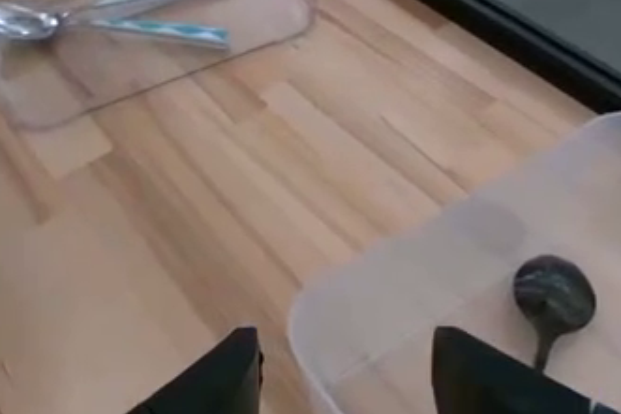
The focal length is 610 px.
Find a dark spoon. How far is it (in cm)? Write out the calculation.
Position in the image: (550, 302)
Edges: (525, 317), (595, 297)
Size in pixels = sqrt((595 - 525)**2 + (317 - 297)**2) = 73 px
True size ~ 3.7 cm
Distance = focal length * true size / size in pixels = 610 * 3.7 / 73 = 30.9 cm
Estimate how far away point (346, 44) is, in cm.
43.7
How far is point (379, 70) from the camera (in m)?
0.42
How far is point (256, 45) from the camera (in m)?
0.43
